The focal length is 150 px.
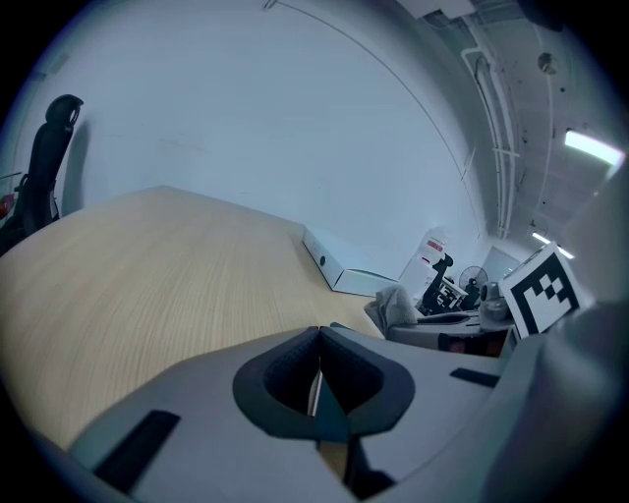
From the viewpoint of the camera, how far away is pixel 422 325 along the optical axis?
13.6cm

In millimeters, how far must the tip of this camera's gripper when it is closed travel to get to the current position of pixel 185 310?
175

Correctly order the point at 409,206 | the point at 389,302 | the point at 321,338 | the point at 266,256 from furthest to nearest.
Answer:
1. the point at 409,206
2. the point at 266,256
3. the point at 389,302
4. the point at 321,338

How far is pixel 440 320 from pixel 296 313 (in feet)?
0.678

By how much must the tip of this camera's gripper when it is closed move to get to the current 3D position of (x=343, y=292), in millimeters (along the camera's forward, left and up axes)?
(242, -57, -44)

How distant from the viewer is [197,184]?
619 millimetres

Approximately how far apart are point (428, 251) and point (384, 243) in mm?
677

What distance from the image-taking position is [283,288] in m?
0.276

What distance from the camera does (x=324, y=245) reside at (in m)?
0.425

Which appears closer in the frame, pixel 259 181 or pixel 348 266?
pixel 348 266

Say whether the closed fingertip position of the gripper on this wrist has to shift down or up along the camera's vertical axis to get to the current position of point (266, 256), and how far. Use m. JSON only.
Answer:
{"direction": "up", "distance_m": 0.042}

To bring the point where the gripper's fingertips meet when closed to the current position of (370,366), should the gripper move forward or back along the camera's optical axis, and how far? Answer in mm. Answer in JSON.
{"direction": "back", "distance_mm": 52}

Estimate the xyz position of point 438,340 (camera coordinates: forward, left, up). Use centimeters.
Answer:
(10.4, -11.4, -8.3)

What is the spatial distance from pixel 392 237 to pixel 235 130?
55.74 inches

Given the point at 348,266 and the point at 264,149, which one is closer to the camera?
the point at 348,266

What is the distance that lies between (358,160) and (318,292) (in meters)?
0.927

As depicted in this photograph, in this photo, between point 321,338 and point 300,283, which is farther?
point 300,283

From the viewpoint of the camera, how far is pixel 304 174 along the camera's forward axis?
31.64 inches

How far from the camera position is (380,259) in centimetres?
136.6

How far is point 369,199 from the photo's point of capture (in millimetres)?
1032

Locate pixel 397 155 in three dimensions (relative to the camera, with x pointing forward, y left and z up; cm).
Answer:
(94.7, -62.2, 74.4)

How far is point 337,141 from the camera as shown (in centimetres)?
77.6

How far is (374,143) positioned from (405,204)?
0.604 meters

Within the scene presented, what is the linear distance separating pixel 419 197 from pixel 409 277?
903 mm

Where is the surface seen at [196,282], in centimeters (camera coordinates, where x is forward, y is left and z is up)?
(18.9, 18.4, -4.6)

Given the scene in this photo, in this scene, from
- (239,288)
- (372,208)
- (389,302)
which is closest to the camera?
(389,302)

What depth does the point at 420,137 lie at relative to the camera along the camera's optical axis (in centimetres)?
93.2
